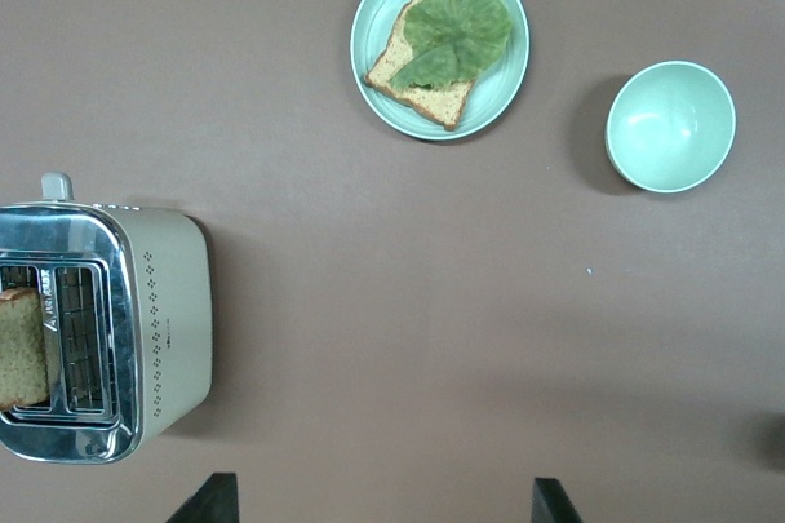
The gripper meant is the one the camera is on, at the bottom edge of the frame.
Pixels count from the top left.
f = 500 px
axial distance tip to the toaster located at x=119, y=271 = 29.3 cm
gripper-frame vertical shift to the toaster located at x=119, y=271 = 7.6 cm up
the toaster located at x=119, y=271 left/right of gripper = left
